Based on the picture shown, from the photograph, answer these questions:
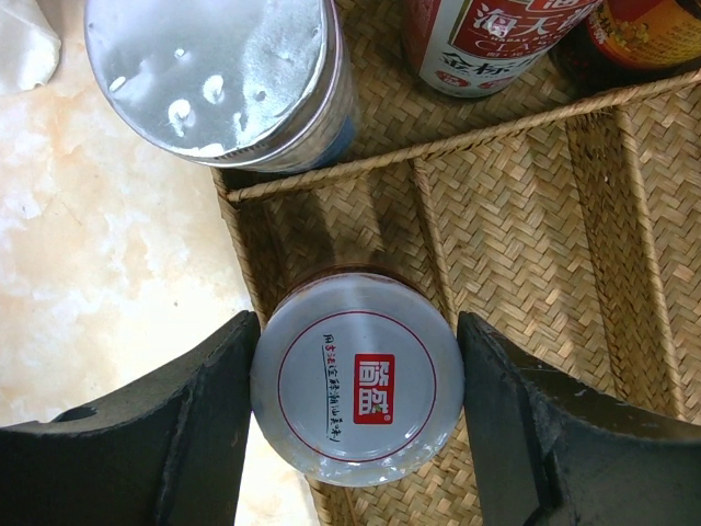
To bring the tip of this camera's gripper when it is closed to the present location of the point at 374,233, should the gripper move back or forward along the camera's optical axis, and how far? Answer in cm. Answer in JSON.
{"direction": "forward", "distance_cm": 11.1}

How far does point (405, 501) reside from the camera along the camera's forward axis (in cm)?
28.1

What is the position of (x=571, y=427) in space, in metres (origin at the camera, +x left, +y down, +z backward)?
(-0.032, 0.024, -0.068)

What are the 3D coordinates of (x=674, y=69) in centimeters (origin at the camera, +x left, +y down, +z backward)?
(-13.7, -8.1, -19.5)

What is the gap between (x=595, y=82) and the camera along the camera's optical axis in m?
0.222

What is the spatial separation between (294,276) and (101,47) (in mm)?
170

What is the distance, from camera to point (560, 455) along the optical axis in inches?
2.84

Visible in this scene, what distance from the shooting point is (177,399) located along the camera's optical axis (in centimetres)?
8.2

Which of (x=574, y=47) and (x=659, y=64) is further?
(x=574, y=47)

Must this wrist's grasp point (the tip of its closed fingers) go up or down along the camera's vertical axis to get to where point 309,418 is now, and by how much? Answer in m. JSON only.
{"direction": "down", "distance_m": 0.021}

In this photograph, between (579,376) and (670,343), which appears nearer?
(670,343)

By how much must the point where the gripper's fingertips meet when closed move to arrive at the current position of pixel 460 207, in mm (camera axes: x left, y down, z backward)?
(-57, -49, -106)

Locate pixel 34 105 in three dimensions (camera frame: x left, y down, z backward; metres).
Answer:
(0.177, -0.088, -0.266)

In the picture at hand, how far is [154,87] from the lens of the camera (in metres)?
0.108

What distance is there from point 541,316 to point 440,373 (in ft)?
0.521

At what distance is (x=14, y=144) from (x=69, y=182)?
3.8 cm

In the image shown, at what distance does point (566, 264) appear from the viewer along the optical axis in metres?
0.255

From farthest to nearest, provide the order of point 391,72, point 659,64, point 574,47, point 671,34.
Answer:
point 391,72 > point 574,47 > point 659,64 > point 671,34

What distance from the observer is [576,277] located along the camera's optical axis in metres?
0.255

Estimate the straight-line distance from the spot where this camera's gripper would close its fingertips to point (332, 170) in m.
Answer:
0.076

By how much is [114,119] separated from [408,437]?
23.8cm

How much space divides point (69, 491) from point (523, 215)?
240 millimetres

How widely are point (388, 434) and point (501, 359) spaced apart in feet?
0.128

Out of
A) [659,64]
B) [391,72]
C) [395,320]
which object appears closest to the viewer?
[395,320]

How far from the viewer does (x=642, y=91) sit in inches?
7.20

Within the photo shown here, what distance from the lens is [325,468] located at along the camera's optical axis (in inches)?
4.92
